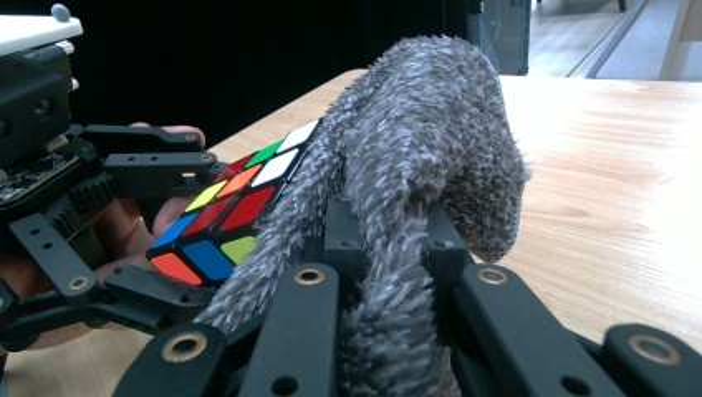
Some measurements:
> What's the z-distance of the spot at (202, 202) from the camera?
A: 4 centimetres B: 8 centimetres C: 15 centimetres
C: 15 centimetres
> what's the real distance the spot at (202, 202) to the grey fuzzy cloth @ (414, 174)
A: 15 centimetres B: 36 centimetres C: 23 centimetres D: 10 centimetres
D: 10 centimetres
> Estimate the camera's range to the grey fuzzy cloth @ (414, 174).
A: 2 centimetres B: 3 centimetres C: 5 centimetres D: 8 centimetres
D: 8 centimetres
